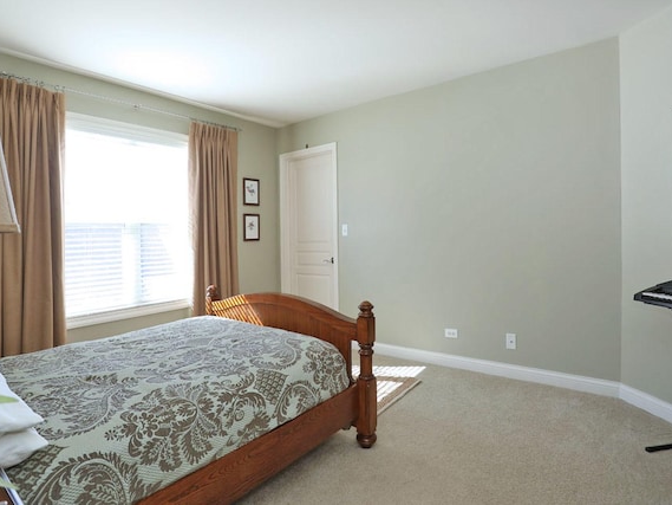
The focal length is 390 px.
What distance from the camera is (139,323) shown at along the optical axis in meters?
3.57

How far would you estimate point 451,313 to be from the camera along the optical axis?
363cm

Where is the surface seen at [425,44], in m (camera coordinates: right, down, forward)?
(0.66, -1.53, 2.88)

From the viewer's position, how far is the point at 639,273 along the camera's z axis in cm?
275

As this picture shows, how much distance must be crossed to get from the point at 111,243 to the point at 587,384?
160 inches

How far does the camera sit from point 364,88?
146 inches

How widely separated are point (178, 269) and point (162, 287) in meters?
0.25

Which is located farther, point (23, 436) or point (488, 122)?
point (488, 122)

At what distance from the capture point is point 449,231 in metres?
3.62

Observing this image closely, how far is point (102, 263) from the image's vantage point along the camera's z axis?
333cm

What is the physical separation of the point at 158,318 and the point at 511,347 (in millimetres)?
3236

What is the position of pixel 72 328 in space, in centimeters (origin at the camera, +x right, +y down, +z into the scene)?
(-216, 62, 310)

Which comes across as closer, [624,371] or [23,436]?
[23,436]

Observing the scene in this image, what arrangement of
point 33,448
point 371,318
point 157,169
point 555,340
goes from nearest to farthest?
1. point 33,448
2. point 371,318
3. point 555,340
4. point 157,169

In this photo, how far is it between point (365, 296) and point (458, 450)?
211 centimetres

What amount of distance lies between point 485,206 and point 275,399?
253 cm

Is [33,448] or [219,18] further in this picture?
[219,18]

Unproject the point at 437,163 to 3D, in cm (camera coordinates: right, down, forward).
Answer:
(95, -83, 367)

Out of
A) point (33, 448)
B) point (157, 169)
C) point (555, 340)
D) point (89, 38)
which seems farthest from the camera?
point (157, 169)

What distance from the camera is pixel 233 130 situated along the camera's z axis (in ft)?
14.1

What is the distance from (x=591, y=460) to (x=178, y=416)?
2.10 meters

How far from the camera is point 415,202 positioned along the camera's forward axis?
3821mm

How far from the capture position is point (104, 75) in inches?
126
